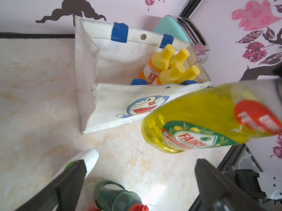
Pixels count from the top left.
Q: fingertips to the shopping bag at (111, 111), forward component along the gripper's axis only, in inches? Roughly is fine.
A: about 7 in
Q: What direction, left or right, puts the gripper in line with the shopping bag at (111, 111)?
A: left
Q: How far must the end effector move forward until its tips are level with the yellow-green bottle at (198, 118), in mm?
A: about 36 mm
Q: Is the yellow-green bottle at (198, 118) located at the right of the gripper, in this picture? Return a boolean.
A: true
